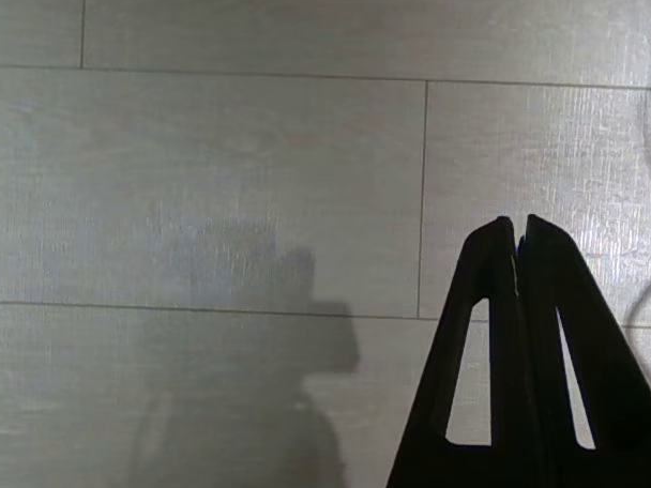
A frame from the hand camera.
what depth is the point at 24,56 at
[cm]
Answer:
About 63.3 centimetres
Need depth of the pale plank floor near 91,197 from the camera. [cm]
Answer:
About 62.1 centimetres
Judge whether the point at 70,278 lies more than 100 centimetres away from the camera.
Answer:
No
